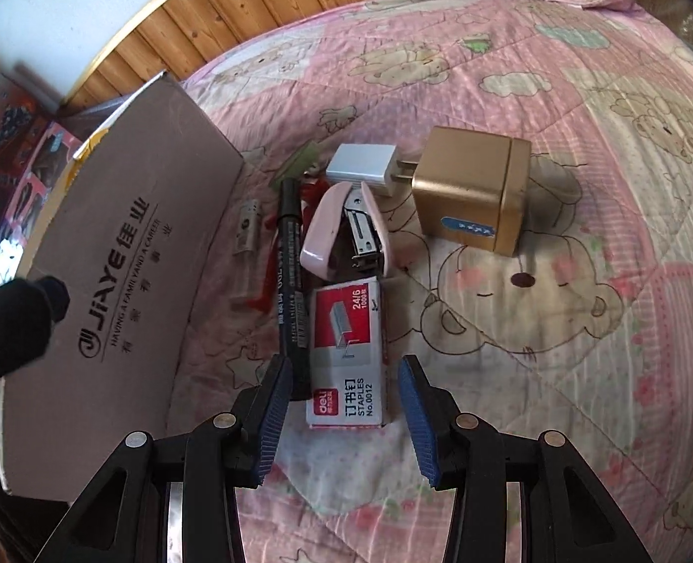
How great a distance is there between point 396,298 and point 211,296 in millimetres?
133

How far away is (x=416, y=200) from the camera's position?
0.14 meters

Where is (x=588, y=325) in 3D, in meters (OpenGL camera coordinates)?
(0.118, -0.021, -0.114)

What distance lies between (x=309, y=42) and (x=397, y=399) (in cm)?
49.6

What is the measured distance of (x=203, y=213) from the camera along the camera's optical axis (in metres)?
0.22

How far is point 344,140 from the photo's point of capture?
22.3 centimetres

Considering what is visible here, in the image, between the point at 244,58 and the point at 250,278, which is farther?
the point at 244,58

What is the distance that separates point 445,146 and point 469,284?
0.227ft

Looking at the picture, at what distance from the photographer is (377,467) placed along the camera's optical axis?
4.88 inches

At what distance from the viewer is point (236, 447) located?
0.225 ft

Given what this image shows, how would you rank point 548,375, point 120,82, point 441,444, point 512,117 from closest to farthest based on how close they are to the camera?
1. point 441,444
2. point 548,375
3. point 512,117
4. point 120,82

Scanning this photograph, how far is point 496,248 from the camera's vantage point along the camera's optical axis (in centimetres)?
14.2

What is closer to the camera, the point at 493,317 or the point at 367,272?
the point at 493,317

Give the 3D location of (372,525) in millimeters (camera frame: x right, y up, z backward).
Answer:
(13, -116, -111)

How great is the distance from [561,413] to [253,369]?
16.6 cm

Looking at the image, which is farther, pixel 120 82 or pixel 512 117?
pixel 120 82

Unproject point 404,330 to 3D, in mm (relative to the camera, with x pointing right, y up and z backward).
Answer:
(29, -24, -148)

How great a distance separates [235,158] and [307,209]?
124mm

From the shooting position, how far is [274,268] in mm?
191

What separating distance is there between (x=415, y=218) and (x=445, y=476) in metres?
0.14

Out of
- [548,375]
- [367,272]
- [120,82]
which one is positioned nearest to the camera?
[548,375]

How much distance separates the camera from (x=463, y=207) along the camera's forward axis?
0.414 feet

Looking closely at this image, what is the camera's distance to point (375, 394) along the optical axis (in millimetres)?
128
